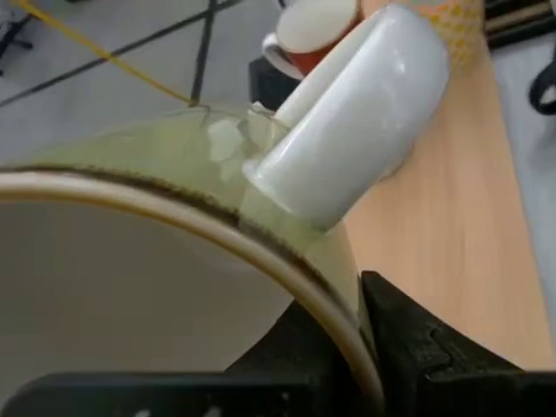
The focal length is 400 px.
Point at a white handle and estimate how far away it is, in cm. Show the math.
Pixel: (274, 53)
Endpoints: (265, 38), (291, 77)
Span in pixels = sqrt((291 - 265)**2 + (77 - 38)**2) = 47 px
True span ~ 5.1 cm
Distance from the camera = focal length * true span / span in pixels = 400 * 5.1 / 47 = 43.4 cm
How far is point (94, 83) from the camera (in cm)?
264.5
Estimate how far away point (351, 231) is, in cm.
42.9
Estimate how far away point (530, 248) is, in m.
0.35
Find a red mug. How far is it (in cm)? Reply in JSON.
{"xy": [317, 22], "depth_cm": 41.2}
